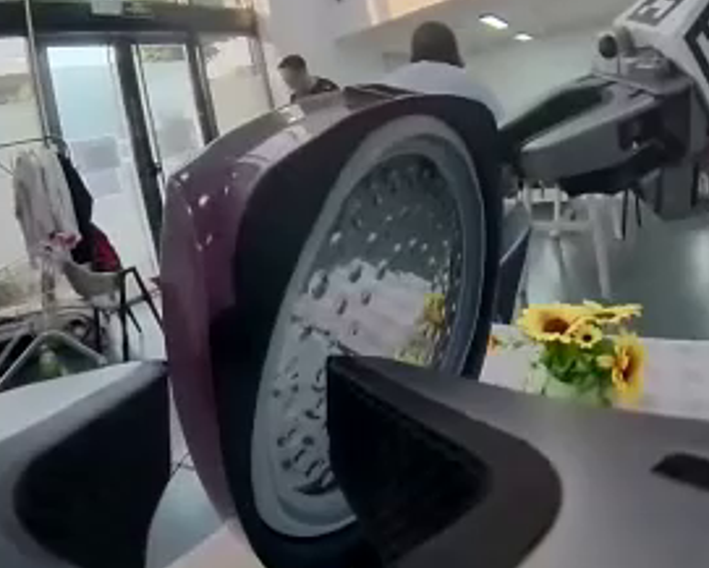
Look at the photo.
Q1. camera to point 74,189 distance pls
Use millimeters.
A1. about 2125mm

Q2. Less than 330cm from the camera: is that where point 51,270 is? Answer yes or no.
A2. yes

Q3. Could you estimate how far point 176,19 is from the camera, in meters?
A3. about 2.947m

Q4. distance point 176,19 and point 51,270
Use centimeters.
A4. about 274.0cm

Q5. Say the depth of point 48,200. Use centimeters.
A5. about 199.0cm

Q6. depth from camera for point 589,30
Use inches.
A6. about 223.1in

